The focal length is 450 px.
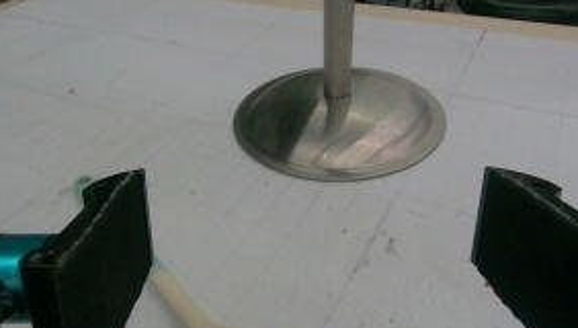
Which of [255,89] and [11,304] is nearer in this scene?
[11,304]

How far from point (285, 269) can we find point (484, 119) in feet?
0.60

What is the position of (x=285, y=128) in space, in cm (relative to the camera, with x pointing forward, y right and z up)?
(30.3, -0.2, 2.4)

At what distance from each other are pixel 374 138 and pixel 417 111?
0.146 ft

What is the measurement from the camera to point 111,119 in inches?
13.34

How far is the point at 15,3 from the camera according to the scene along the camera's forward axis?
607 millimetres

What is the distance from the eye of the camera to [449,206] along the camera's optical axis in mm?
245

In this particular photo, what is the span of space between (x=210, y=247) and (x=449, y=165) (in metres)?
0.15

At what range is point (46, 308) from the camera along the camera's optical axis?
62mm

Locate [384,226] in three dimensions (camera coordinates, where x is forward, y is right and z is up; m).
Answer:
(0.235, 0.050, -0.033)

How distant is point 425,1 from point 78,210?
215.7 cm

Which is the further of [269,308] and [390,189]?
[390,189]

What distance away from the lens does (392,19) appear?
0.46 meters

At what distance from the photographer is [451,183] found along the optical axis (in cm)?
26.0

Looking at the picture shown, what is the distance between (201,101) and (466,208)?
210mm

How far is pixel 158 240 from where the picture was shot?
0.23 m

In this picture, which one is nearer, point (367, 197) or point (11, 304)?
point (11, 304)

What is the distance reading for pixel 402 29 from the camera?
442mm

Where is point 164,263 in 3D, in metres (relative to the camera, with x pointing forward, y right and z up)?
(0.222, -0.063, -0.050)

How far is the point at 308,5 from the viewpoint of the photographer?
51.3 centimetres

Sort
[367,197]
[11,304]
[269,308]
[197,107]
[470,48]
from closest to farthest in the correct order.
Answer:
[11,304] < [269,308] < [367,197] < [197,107] < [470,48]

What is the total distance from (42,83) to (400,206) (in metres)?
0.34

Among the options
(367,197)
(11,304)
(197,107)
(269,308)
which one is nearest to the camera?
(11,304)
